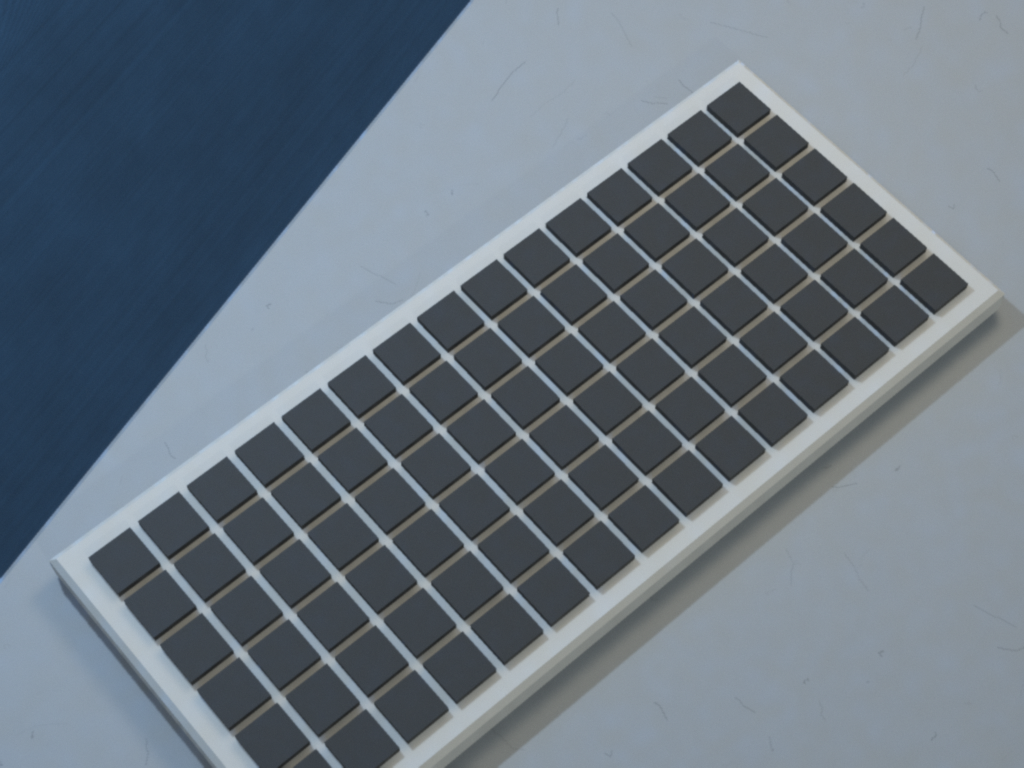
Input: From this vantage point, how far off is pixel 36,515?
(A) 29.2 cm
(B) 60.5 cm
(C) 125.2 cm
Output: C
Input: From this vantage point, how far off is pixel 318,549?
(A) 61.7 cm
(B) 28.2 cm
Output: A
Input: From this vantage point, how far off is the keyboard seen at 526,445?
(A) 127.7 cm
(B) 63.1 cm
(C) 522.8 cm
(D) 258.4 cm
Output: B
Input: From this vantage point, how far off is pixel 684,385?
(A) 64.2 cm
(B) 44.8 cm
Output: A
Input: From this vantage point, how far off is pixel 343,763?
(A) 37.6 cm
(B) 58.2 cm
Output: B
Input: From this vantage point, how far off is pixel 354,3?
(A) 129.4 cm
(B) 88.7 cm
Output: A
